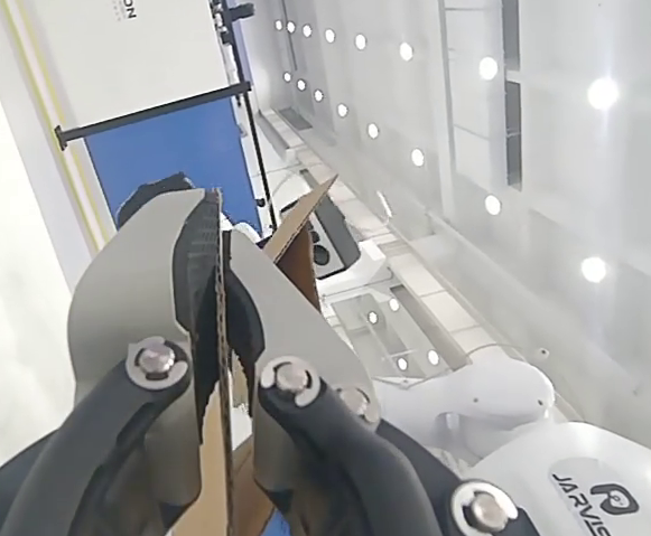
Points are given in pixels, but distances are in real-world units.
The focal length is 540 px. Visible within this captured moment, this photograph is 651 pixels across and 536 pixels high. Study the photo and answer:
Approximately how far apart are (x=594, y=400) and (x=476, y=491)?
6478 mm

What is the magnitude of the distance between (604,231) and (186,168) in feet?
13.43

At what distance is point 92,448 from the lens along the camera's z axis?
0.242ft

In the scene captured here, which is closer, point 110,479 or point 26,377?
point 110,479

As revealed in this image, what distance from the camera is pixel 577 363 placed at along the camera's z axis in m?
6.00

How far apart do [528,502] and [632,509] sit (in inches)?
3.12

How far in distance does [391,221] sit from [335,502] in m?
8.14

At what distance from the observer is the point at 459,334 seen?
6904 millimetres

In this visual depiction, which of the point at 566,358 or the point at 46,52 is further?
the point at 566,358

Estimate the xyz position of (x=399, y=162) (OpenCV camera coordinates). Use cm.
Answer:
(103.2, -149.6, 786.7)

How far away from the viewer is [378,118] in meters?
7.86

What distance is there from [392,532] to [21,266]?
0.65 metres

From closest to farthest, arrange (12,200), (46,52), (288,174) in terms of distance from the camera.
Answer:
(12,200) < (46,52) < (288,174)

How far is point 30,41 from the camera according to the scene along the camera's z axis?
271.3cm

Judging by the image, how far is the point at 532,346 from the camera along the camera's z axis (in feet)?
21.32

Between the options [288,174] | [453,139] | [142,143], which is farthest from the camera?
[288,174]

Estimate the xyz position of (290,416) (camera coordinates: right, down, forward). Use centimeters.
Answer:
(-0.5, 2.3, 8.5)

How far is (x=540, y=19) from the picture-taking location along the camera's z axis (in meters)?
5.36

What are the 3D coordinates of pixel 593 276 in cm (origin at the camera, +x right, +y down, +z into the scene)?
(255.6, 7.9, 566.5)

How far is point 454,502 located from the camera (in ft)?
0.26

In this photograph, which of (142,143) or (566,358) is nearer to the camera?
(142,143)

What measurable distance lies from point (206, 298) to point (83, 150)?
3389 millimetres

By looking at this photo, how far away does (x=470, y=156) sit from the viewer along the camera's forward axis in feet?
21.94
